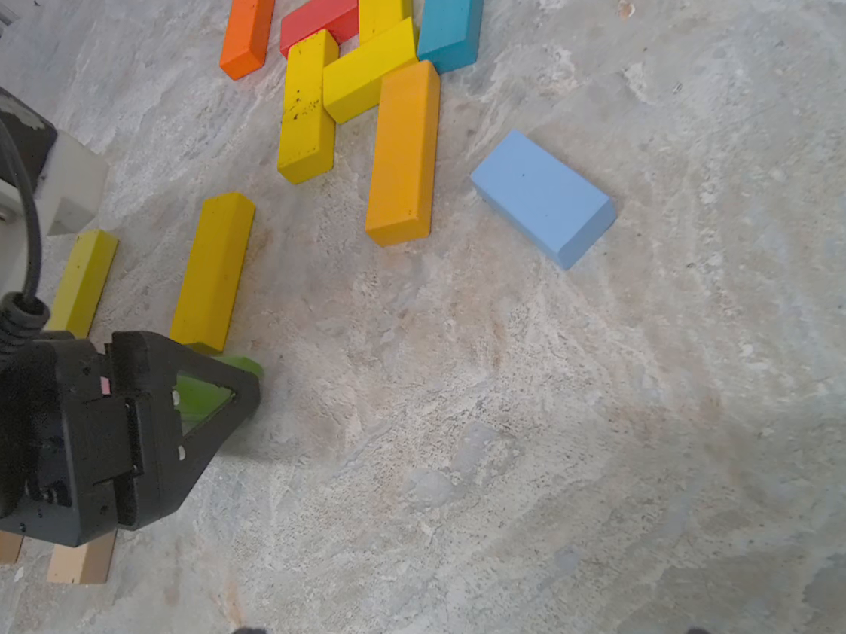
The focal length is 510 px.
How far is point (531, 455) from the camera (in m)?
0.193
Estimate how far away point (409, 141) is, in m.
0.248
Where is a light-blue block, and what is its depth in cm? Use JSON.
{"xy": [560, 210], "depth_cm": 20.1}
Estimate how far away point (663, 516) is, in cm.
16.9
